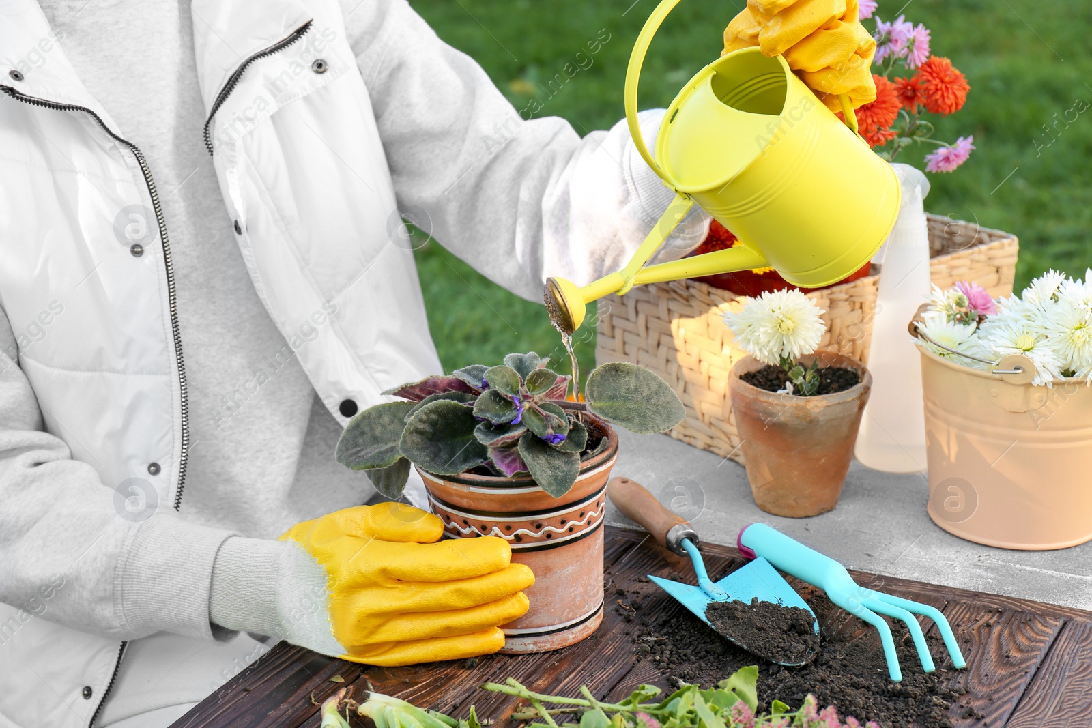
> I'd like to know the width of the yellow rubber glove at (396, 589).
approx. 10.7 cm
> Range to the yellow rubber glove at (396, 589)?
approx. 96.8 cm
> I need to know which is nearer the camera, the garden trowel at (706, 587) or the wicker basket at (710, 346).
the garden trowel
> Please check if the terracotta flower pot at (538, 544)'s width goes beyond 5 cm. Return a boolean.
true
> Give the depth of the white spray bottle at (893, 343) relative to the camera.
approx. 124.3 cm
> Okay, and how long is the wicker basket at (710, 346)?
approx. 39.6 cm
